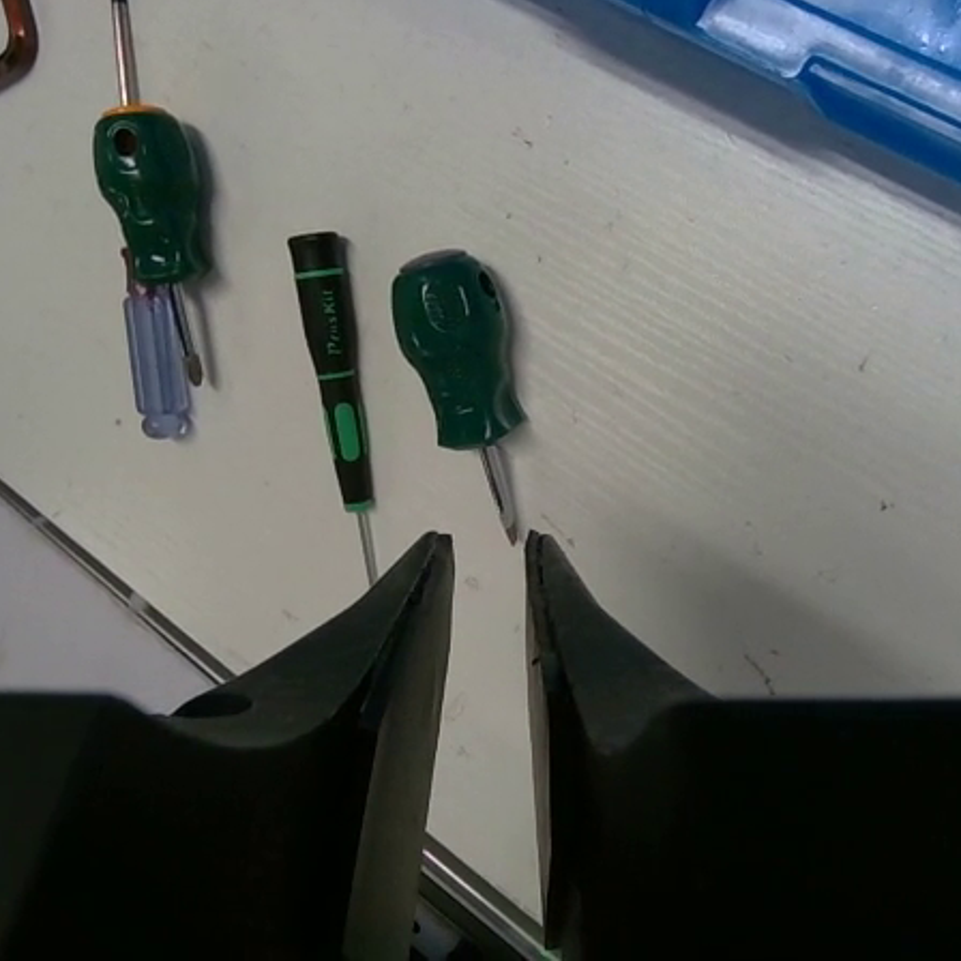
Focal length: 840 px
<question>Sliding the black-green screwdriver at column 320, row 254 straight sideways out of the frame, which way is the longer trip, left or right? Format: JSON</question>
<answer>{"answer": "right"}</answer>
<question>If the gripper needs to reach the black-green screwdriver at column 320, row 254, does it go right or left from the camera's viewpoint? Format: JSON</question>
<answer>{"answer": "left"}</answer>
